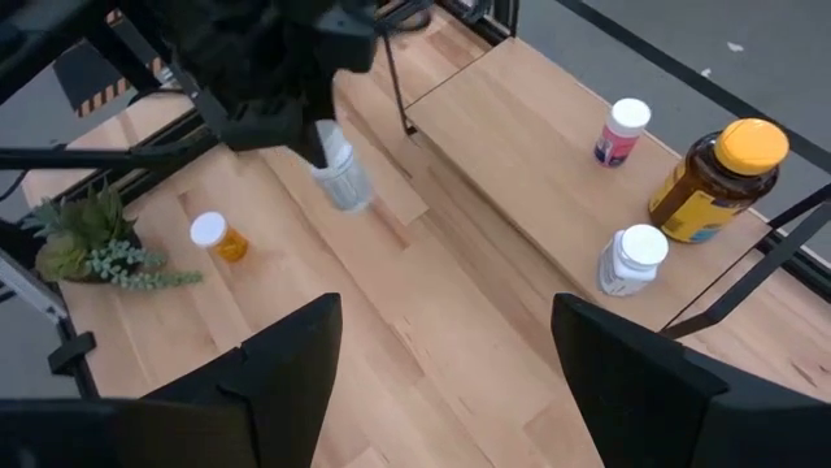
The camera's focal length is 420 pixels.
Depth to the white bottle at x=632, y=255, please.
The white bottle at x=632, y=255 sits about 0.370 metres away.
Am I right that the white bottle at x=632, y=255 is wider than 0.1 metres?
No.
